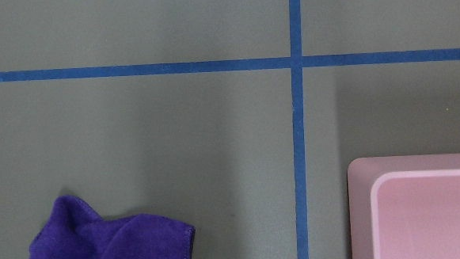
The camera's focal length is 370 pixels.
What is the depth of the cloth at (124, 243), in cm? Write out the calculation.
Physical size ≈ 14.6 cm
Endpoints: (31, 243), (192, 243)
Size in the image = 192 - 31 = 161 px
Depth = focal length · physical size / size in the image = 370 · 14.6 / 161 = 33.6 cm
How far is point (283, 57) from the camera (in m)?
0.33
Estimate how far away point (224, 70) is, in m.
0.34
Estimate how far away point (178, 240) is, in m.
0.33
